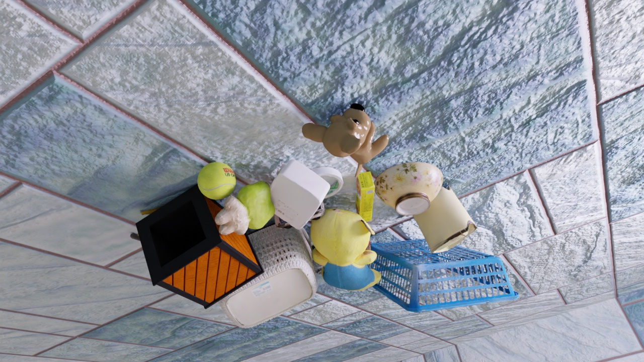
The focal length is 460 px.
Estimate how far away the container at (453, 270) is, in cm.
110.6
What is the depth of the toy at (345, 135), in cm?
75.3
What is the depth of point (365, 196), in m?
0.960
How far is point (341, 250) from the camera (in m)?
0.961
